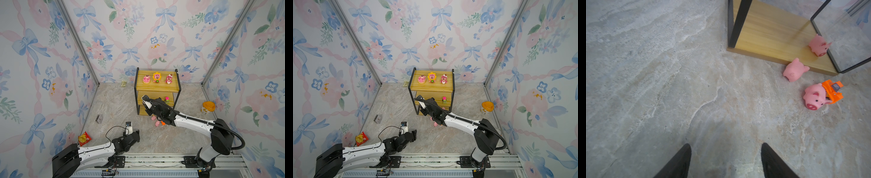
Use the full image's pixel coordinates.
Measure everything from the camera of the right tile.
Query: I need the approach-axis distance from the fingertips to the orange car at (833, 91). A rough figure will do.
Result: About 4 inches.
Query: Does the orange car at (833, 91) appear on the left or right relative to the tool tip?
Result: The answer is right.
